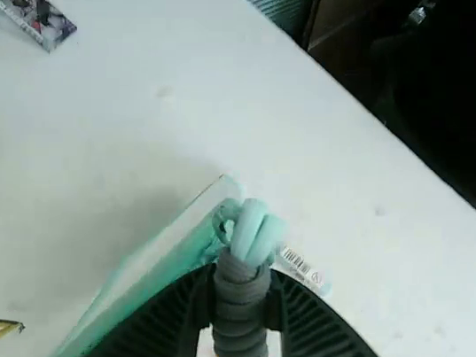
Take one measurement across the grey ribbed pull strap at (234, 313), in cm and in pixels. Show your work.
Real size ≈ 1.5 cm
Edge pixels: (216, 313), (262, 314)
Size in the image = √((262 − 216)² + (314 − 313)²) = 46 px
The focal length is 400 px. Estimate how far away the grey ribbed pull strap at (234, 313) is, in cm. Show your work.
Depth = focal length × real size / size in the image = 400 × 1.5 / 46 = 13.0 cm
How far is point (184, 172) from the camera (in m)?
0.409
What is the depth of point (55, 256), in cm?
34.7
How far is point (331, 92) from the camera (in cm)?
49.6
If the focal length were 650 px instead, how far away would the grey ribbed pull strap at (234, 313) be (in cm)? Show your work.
Depth = focal length × real size / size in the image = 650 × 1.5 / 46 = 21.2 cm
